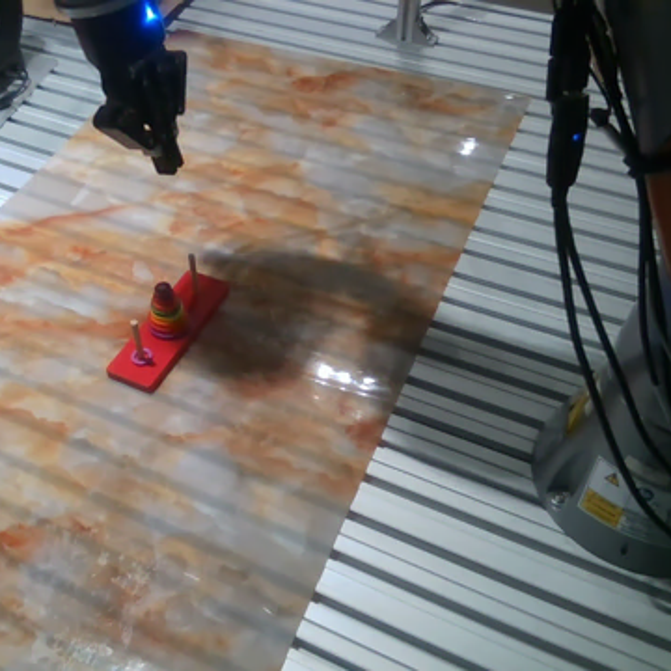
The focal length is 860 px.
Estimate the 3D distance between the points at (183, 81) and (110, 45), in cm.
11.0
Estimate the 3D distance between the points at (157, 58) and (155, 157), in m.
0.090
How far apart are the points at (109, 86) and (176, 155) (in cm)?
11.0
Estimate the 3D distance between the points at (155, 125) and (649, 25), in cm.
44.9
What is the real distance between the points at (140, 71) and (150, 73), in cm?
1.3
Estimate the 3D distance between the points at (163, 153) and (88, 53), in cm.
11.8
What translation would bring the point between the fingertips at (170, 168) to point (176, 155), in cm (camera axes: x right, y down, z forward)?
0.6, -1.2, -0.4
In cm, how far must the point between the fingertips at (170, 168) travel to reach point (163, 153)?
3.0
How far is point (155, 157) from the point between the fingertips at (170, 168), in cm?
3.3
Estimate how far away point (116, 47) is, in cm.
72.2
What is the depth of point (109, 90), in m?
0.753
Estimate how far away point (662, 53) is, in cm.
48.3
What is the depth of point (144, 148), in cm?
78.5
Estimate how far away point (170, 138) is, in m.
0.829
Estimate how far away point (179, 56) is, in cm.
81.0
